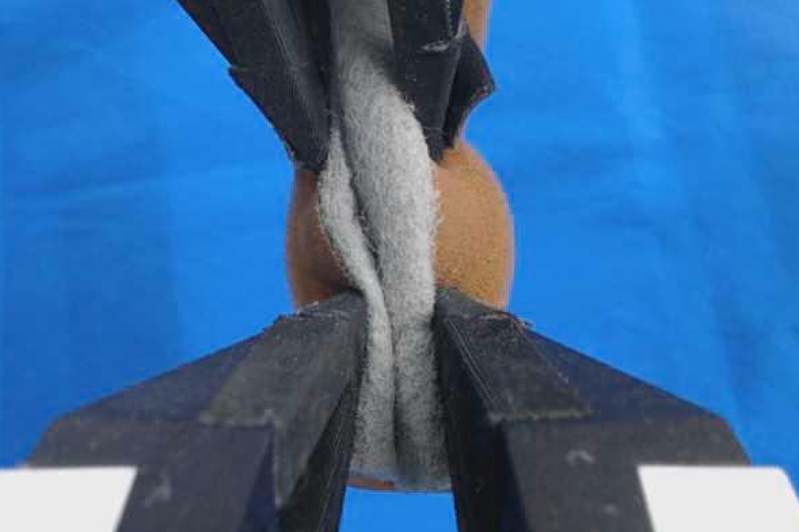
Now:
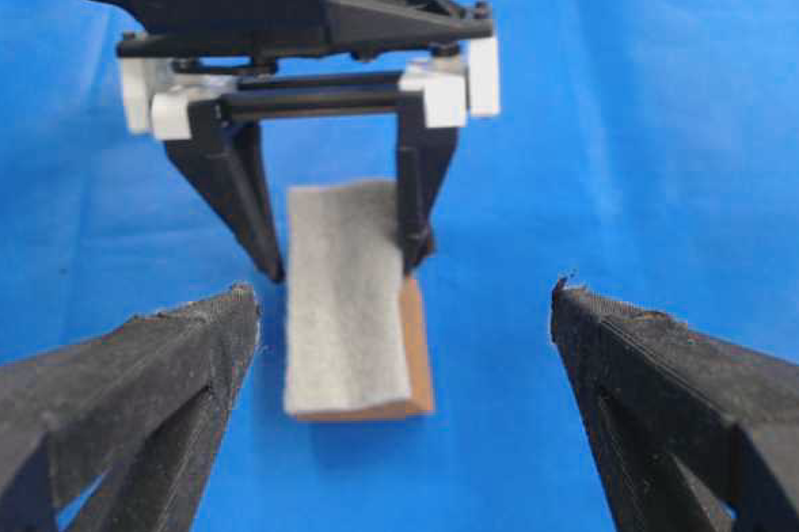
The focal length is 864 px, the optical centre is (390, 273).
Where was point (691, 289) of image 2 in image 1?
[751, 241]
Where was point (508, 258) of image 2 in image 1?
[525, 207]
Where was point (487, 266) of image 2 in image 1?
hidden
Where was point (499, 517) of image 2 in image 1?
out of view
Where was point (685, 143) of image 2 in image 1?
[743, 39]
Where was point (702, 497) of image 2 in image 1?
on the gripper
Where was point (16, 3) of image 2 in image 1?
out of view
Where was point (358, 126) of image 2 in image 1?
hidden
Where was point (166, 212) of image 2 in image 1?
[102, 160]
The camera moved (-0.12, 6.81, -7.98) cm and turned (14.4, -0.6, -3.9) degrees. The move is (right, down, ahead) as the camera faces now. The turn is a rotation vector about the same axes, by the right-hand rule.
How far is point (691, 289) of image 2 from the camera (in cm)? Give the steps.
Match in image 1: (751, 241)
Lens distortion: small
Corrected for the turn = (751, 241) rotated by (-14.4, 0.6, 3.9) degrees = (765, 487)
Parallax in y = 487 − 289 = 198 px
Pixels from centre = 487 − 273 = 214 px
Depth = (focal length × move down − pixels from centre × move ahead) / parallax = (864 × 6.81 − 214 × (-7.98)) / 198 = (5883.84 − (-1707.72)) / 198 = 7591.56 / 198 = 38.3 cm
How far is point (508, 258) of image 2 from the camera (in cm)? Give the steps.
Match in image 1: (525, 207)
Lens distortion: small
Corrected for the turn = (525, 207) rotated by (-14.4, 0.6, 3.9) degrees = (533, 436)
Parallax in y = 436 − 258 = 178 px
Pixels from centre = 436 − 273 = 163 px
Depth = (focal length × move down − pixels from centre × move ahead) / parallax = (864 × 6.81 − 163 × (-7.98)) / 178 = (5883.84 − (-1300.74)) / 178 = 7184.58 / 178 = 40.4 cm
